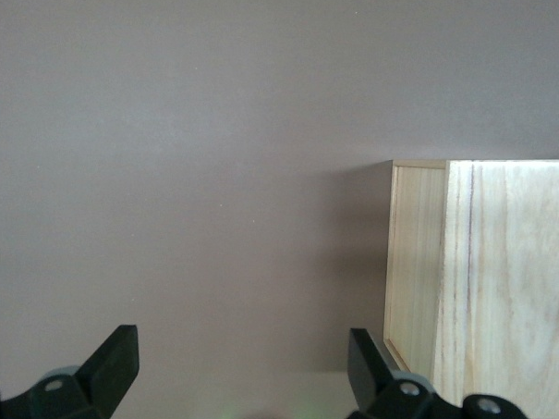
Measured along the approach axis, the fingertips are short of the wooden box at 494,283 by 283 mm.
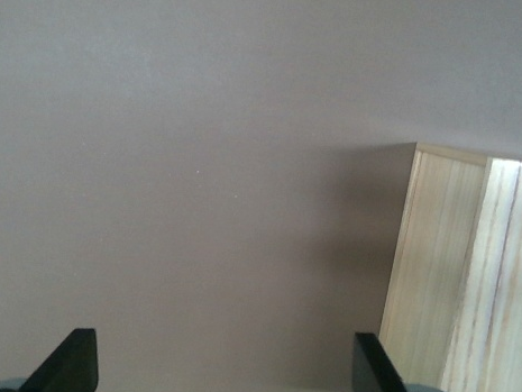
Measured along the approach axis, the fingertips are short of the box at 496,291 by 274 mm.
